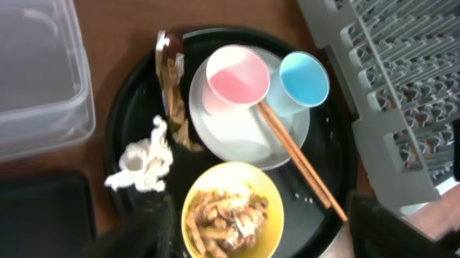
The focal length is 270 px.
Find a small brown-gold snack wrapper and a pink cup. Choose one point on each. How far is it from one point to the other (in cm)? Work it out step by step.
Small brown-gold snack wrapper: at (169, 42), depth ≈ 34.2 cm
Pink cup: at (237, 82), depth ≈ 32.4 cm
Gap in the image plane ≈ 10.4 cm
Depth gap = 34.2 - 32.4 = 1.8 cm
Straight-line distance = √(gap in the image plane² + depth gap²) = √(10.4² + 1.8²) = 10.6 cm
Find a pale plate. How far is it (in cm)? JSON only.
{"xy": [238, 138], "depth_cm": 37.5}
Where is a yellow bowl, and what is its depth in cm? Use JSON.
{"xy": [230, 173], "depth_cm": 33.4}
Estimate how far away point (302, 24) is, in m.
0.516
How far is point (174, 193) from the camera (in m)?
0.320
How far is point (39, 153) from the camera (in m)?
0.279
